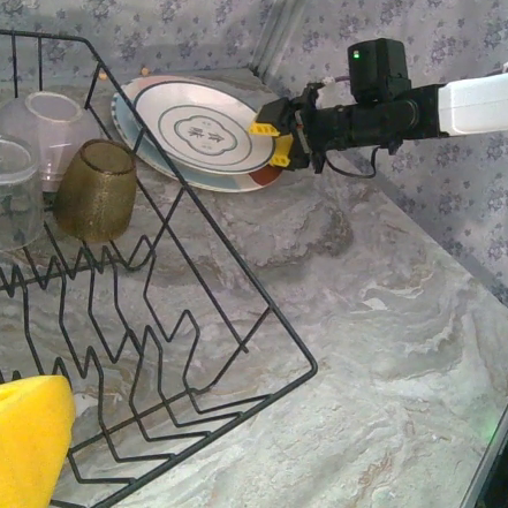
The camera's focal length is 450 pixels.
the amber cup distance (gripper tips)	0.363 m.
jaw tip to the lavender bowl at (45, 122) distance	0.435 m.
